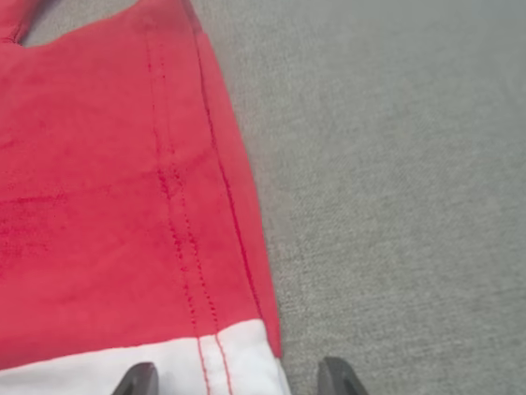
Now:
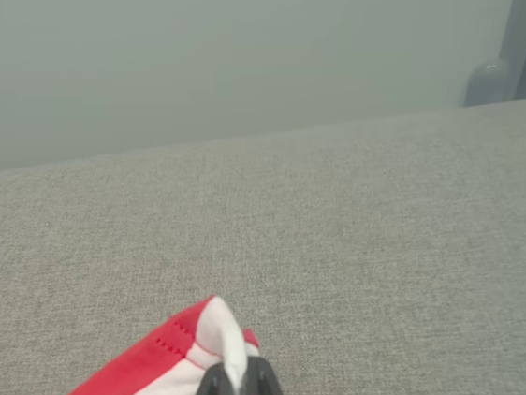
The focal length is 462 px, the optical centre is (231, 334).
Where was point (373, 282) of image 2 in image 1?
out of view
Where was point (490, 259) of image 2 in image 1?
out of view
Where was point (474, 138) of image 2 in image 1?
out of view
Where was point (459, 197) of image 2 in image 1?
out of view
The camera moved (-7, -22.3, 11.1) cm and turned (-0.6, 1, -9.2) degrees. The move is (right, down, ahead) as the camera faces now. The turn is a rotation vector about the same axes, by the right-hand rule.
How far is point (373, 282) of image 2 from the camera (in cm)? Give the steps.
Same point in image 1: out of view, so can't triangulate
Depth by eye ≈ 14.6 cm
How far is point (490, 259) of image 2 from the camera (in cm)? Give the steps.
Same point in image 1: out of view, so can't triangulate
Depth by eye ≈ 14.4 cm
